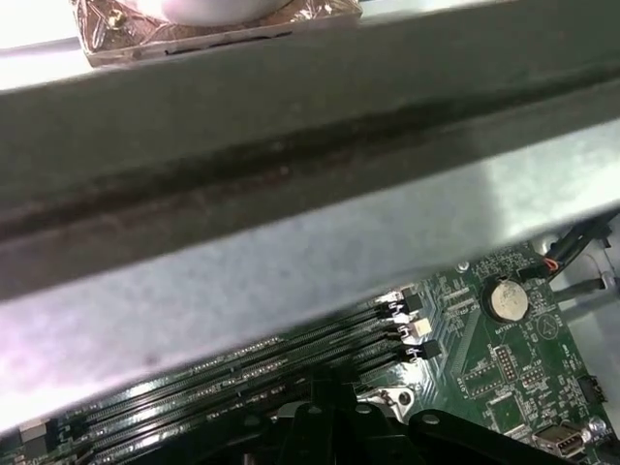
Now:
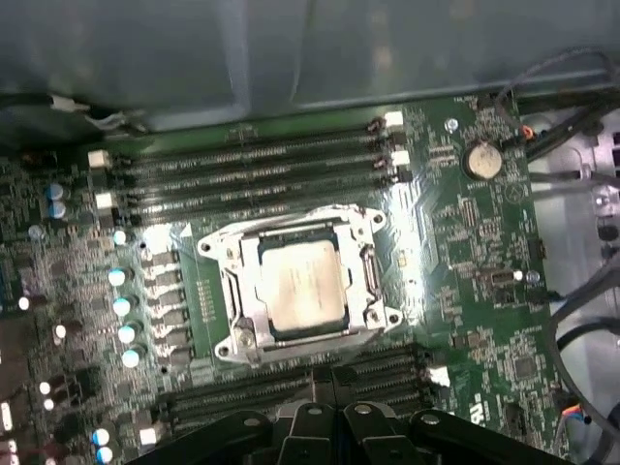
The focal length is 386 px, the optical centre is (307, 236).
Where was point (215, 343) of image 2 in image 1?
out of view
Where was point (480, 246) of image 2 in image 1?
[528, 401]
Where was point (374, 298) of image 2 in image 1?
out of view
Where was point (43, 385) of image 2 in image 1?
out of view
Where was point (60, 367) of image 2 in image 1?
out of view
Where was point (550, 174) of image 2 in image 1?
[571, 288]
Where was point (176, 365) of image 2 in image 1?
out of view
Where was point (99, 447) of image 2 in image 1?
out of view
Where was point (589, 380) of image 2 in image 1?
out of view
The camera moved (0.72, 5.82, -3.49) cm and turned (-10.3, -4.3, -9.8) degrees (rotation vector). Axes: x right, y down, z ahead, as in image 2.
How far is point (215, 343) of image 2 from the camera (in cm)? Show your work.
In image 1: out of view, so can't triangulate
Depth ≈ 20.3 cm
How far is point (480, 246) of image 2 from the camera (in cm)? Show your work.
In image 1: (528, 401)
Lens distortion: small
Without the rotation = (528, 401) rotated by (10.3, 4.3, 9.8) degrees = (526, 365)
Parallax in y = 365 - 246 = 119 px
Pixels from centre = 365 - 236 = 129 px
Depth = (focal length * move down - pixels from centre * move ahead) / parallax = (386 * 5.82 - 129 * (-3.49)) / 119 = (2246.52 - (-450.21)) / 119 = 2696.73 / 119 = 22.7 cm
